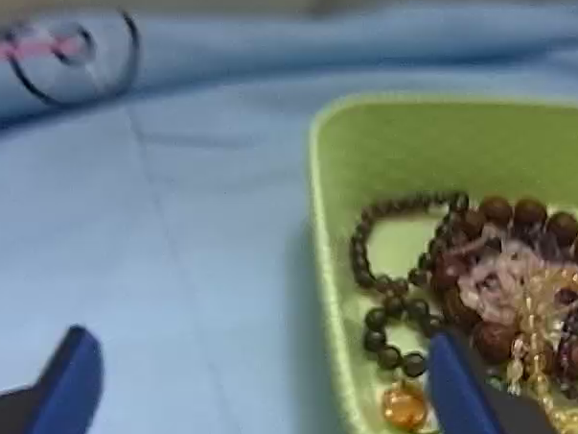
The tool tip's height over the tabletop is 76 mm.
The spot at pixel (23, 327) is 0 mm above the tabletop.
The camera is 193 mm above the tabletop.
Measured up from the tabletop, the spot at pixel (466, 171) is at 19 mm.
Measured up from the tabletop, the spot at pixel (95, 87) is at 23 mm.
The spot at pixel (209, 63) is 26 mm above the tabletop.
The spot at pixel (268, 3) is 34 mm above the tabletop.
